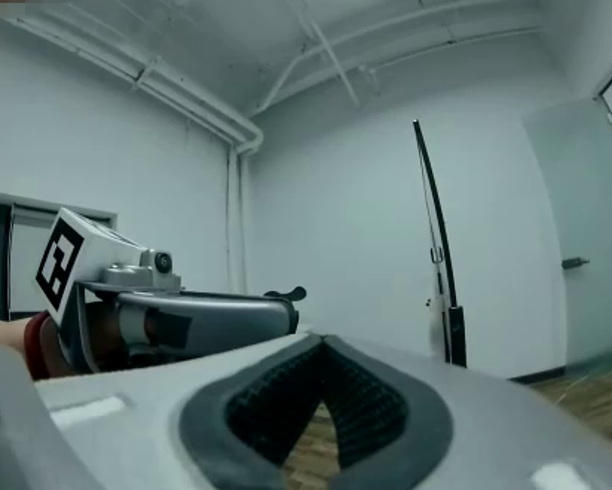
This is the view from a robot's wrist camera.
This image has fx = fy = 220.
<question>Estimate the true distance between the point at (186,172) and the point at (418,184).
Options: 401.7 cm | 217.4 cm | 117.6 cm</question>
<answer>217.4 cm</answer>
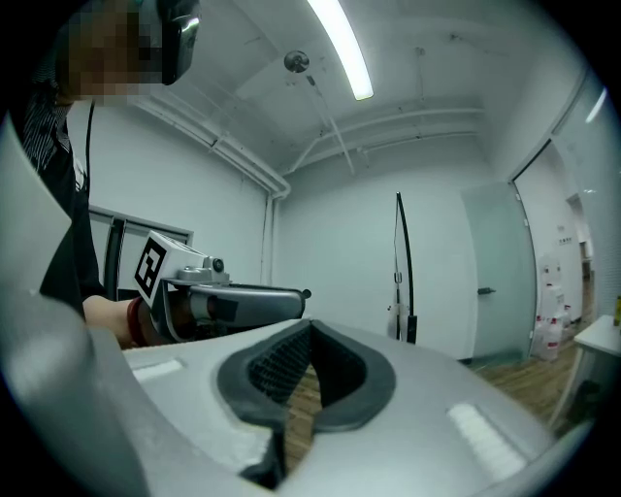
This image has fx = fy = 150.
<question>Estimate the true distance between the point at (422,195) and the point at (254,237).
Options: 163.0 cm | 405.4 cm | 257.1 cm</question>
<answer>257.1 cm</answer>
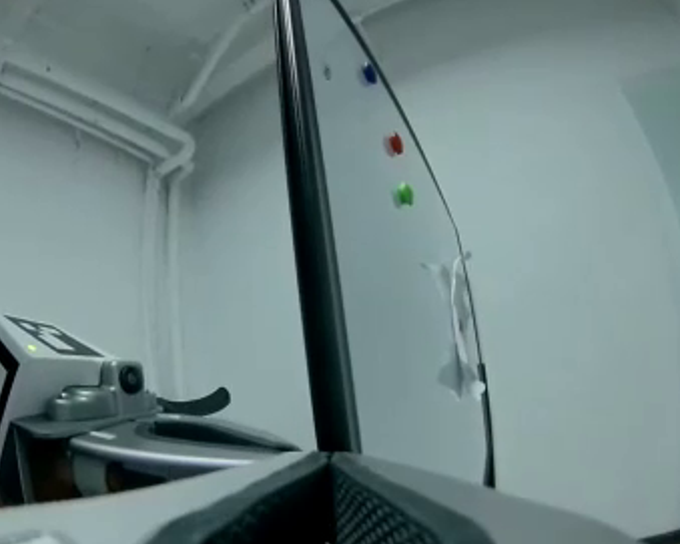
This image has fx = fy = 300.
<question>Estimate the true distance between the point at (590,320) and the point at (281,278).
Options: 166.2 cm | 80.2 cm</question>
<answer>166.2 cm</answer>
